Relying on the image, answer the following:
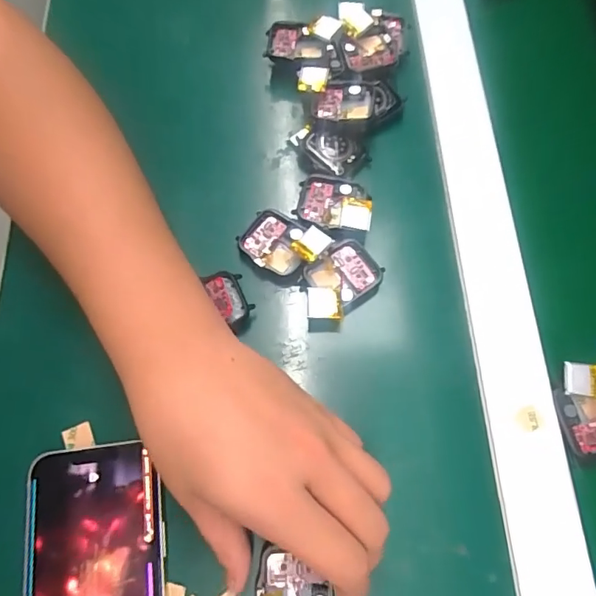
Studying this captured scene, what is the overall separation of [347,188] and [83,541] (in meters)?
0.26

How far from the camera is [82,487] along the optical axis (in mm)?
261

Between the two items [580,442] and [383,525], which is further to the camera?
[580,442]

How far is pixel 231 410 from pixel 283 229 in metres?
0.14

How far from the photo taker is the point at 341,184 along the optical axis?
32.0 cm

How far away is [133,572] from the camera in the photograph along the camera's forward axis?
0.25m

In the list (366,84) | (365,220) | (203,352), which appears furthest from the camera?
(366,84)

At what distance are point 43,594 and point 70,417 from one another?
0.290 feet

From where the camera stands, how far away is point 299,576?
24.6 cm

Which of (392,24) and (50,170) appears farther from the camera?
(392,24)

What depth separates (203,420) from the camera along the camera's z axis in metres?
0.21

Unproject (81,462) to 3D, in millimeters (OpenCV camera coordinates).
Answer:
(-119, 90, 264)

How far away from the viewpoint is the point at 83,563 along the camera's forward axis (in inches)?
9.81

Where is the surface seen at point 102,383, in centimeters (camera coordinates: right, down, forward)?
(-11.5, 5.0, 28.4)

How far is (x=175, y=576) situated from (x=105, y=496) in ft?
0.18

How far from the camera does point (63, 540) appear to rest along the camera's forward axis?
253 millimetres

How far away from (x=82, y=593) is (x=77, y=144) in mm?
235

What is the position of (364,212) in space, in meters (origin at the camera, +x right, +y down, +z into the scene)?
(0.041, -0.054, 0.303)

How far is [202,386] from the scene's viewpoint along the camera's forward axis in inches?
8.58

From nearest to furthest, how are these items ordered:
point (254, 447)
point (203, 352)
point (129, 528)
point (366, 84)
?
1. point (254, 447)
2. point (203, 352)
3. point (129, 528)
4. point (366, 84)

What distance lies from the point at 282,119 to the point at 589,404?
275 millimetres

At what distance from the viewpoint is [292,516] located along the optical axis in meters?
0.20
